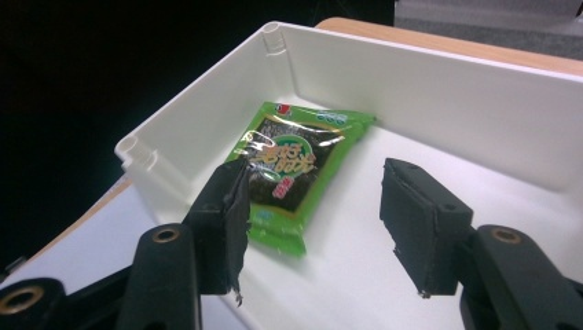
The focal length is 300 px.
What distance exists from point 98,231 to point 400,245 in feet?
1.01

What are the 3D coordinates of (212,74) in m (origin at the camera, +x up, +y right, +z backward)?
(0.082, -0.072, -0.273)

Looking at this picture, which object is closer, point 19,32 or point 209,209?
point 209,209

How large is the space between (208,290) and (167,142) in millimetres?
213

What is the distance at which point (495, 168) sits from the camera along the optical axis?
223 mm

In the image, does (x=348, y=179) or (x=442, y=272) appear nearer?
(x=442, y=272)

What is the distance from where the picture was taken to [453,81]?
0.20 metres

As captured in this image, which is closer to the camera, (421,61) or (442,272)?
(442,272)

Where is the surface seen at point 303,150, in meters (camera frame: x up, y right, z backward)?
(0.012, 0.011, -0.259)

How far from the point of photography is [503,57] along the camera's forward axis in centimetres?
32.0

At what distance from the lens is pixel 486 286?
0.06m

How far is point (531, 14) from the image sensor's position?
1.29 m

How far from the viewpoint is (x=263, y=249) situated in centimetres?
23.4

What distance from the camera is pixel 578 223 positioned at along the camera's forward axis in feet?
0.62

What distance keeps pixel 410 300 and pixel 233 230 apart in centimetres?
15.7

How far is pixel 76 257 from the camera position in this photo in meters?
0.28

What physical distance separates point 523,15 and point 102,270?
1.74 metres

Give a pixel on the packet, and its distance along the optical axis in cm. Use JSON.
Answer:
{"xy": [296, 165], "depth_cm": 25.1}
